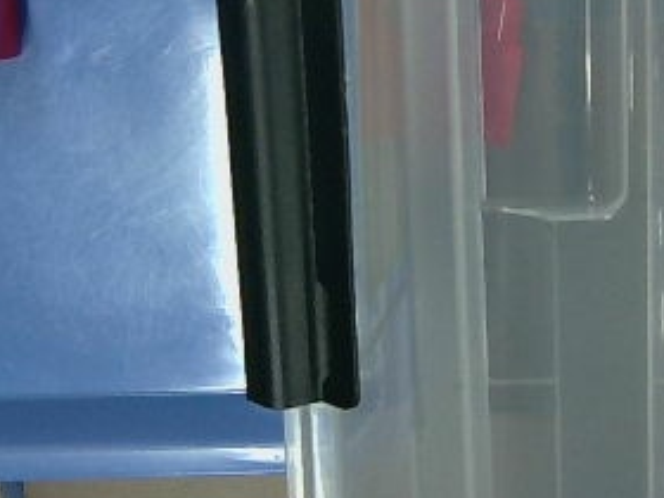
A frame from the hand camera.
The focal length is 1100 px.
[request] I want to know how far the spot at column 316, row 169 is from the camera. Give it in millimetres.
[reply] About 243 millimetres.
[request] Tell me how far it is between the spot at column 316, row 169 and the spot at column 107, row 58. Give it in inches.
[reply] About 8.0 inches.
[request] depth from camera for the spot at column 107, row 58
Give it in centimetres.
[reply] It's about 42.3 centimetres away.
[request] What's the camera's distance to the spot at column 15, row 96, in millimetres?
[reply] It's 431 millimetres away.
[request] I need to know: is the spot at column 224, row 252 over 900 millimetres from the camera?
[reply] no
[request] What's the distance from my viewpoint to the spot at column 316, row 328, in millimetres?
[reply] Maybe 252 millimetres.
